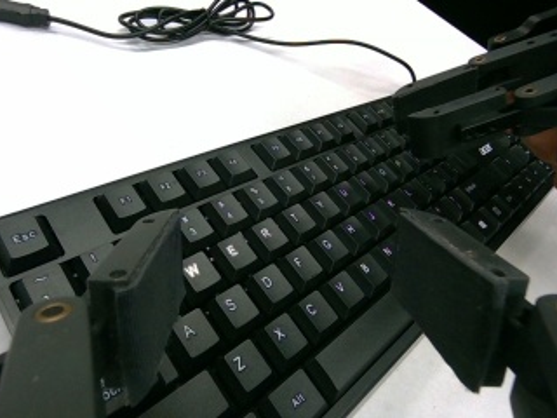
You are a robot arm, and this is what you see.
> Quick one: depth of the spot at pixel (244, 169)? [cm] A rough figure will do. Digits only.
18
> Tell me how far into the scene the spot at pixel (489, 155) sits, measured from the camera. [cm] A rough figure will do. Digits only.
30
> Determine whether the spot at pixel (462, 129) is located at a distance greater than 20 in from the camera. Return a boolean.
false
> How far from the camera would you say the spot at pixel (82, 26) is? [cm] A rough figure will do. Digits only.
23
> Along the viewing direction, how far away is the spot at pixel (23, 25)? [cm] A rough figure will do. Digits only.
23
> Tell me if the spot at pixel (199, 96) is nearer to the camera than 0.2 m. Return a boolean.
false
